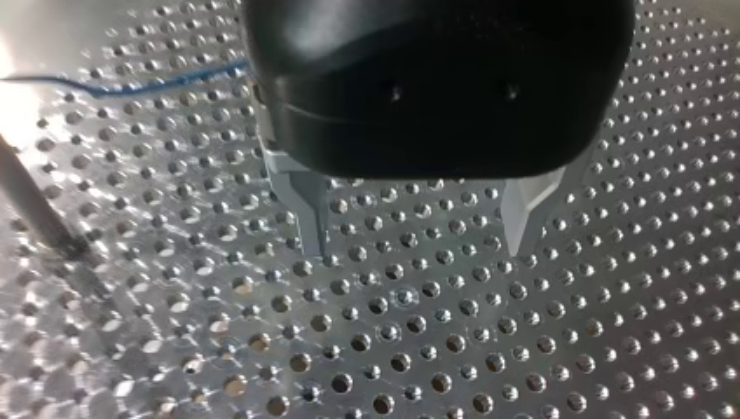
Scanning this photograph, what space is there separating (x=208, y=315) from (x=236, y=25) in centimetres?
18.4

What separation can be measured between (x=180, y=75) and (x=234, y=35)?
1.75 inches

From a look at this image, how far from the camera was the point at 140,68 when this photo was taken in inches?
11.55

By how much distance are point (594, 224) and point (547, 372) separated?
0.093m

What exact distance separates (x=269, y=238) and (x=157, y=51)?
0.134 m

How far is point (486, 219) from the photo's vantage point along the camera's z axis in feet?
0.931

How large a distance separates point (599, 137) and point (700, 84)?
10.5cm

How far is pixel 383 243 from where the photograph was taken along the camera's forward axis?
26.7cm

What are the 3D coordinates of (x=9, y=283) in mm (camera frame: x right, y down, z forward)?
(-156, 25, 227)

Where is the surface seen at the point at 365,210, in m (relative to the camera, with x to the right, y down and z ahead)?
(-0.005, -0.008, 0.274)

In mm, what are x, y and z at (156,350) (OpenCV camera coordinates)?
(-92, 52, 224)

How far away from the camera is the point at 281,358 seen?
230mm

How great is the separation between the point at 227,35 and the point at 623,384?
0.286 meters

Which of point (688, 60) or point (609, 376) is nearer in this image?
point (609, 376)

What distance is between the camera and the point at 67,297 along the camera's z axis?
0.748 feet

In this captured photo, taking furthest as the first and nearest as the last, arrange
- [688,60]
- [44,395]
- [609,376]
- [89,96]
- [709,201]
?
[688,60], [709,201], [89,96], [609,376], [44,395]

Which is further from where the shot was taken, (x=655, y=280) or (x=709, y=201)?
(x=709, y=201)

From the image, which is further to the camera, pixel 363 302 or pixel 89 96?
pixel 89 96

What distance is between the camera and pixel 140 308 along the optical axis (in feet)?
0.758

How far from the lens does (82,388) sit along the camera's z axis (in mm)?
212

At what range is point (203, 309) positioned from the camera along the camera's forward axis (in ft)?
0.772

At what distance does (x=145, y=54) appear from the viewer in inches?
11.78

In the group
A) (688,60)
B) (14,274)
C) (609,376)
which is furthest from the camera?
(688,60)
